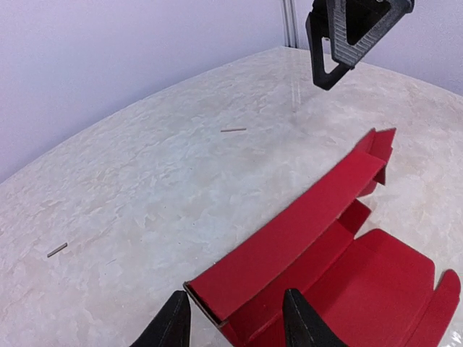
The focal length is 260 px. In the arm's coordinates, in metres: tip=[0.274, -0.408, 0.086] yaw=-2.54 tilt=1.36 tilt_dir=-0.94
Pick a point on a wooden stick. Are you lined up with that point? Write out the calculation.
Wooden stick: at (63, 246)
Where the gripper would land if lowered straight down: (235, 300)
Offset right in the picture ≈ -0.205 m
Offset up in the picture ≈ 0.093 m
Picture right, in the arm's axes = (cos(yaw), sin(yaw)) = (cos(-2.54), sin(-2.54)) = (-0.824, -0.566)
Picture up, in the arm's axes = (-sin(yaw), cos(yaw)) = (0.566, -0.824)
Move = offset right × picture right + offset up × picture up = -0.205 × (-0.824, -0.566) + 0.093 × (0.566, -0.824) = (0.222, 0.039) m
New position = tip + move = (0.274, -0.408) + (0.222, 0.039) = (0.496, -0.369) m
Length of the move = √(0.222² + 0.039²) = 0.225 m
Lined up (within 0.02 m)? 0.225 ≥ 0.02, so no
